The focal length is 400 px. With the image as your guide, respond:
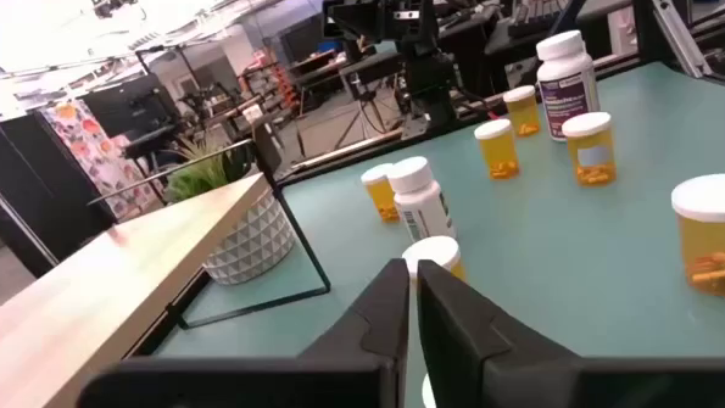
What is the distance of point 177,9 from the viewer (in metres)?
3.93

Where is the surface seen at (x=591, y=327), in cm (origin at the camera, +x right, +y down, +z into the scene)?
(15.6, 8.4, 26.0)

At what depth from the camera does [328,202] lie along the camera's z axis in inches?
26.06

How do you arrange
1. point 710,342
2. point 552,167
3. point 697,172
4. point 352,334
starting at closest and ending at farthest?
1. point 352,334
2. point 710,342
3. point 697,172
4. point 552,167

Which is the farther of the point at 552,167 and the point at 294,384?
the point at 552,167

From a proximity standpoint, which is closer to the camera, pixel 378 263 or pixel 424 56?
pixel 378 263

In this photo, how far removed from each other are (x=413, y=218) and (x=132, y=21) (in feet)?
14.70

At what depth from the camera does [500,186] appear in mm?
491

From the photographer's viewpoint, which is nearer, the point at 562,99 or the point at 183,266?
the point at 183,266

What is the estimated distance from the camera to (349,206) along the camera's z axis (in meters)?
0.61

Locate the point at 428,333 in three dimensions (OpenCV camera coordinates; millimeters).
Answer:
(15, 29, 87)

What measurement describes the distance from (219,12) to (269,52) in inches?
25.37

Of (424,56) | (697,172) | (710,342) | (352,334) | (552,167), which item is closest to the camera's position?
(352,334)

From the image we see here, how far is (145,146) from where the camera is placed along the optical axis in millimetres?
3570

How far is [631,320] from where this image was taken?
0.25 metres

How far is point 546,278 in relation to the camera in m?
0.32

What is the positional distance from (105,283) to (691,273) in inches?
15.64

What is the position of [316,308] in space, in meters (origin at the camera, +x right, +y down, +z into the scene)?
(-0.047, 0.108, 0.407)

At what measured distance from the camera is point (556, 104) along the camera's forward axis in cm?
50.7

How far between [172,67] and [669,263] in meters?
4.38

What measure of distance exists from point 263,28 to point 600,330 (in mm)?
4278

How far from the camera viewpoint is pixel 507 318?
0.07m

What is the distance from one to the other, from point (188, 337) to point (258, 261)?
12.3 cm
